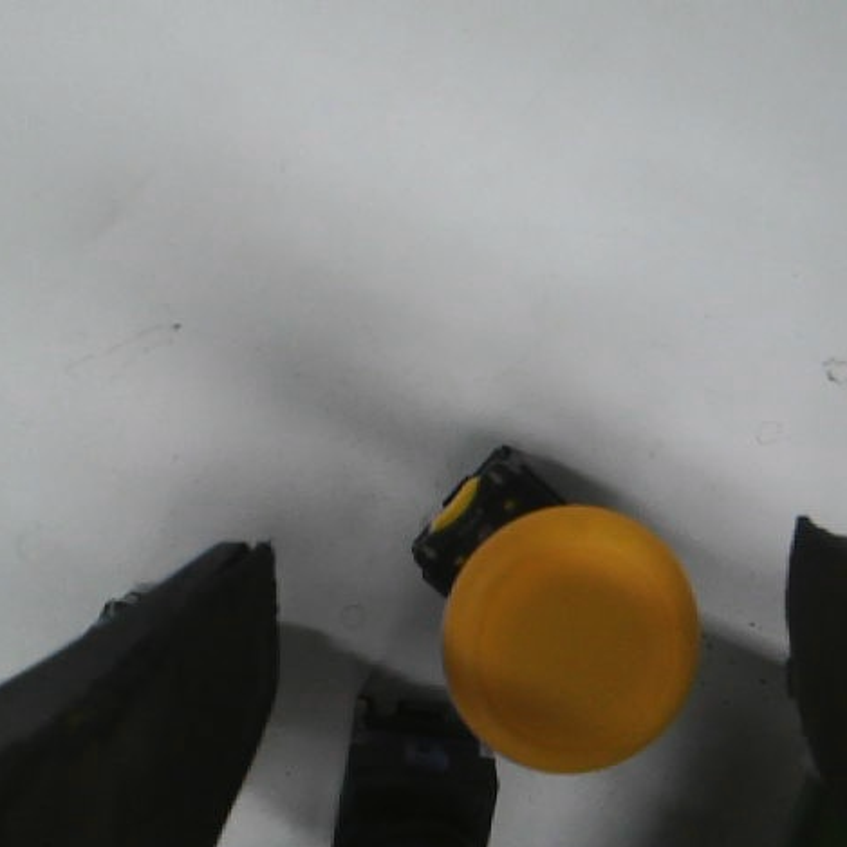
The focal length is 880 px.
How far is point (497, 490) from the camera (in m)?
0.169
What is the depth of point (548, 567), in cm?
13.0
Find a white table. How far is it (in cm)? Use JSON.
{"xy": [548, 217], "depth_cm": 20.4}
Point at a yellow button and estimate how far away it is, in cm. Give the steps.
Pixel: (571, 638)
Edge pixels: (572, 504), (572, 773)
Size in the image = 773 - 504 = 269 px
Actual size ≈ 3.9 cm
Depth = focal length · actual size / size in the image = 880 · 3.9 / 269 = 12.8 cm
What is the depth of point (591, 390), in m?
0.207
